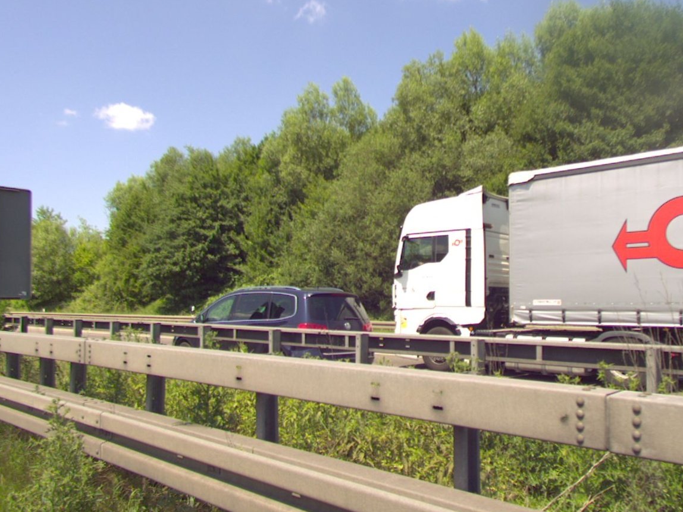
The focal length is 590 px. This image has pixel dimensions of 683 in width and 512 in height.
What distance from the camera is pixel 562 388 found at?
10.1 m

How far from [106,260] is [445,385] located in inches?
2440

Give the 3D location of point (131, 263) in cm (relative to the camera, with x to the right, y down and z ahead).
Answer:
(-1733, 63, 5044)

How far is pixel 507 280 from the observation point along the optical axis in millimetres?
11521

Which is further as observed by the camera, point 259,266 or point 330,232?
point 259,266

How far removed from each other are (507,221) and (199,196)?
115 ft

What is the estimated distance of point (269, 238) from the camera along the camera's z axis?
39.6 m

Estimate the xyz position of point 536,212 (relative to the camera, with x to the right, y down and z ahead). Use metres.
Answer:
(3.76, -0.81, 11.24)

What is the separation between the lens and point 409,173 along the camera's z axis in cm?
2923

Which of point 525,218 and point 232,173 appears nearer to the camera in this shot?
point 525,218

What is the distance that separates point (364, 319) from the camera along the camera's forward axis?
8.53 metres

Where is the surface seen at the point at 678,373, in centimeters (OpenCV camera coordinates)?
(206, 69, 348)

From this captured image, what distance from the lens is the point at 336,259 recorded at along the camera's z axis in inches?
1167

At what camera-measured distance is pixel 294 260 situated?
37.8 m

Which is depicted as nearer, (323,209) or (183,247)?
(323,209)

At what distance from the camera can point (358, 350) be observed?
18.2 ft

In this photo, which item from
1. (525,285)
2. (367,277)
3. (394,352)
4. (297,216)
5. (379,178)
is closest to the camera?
(394,352)

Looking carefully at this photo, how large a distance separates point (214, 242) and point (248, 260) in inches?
126

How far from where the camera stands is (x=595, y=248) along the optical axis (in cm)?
1270

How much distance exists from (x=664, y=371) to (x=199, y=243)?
4185 cm

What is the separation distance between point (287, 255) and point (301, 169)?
5.91 m

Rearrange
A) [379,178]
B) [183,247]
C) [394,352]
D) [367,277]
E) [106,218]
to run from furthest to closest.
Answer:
[106,218] → [183,247] → [379,178] → [367,277] → [394,352]

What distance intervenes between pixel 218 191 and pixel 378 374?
126 ft
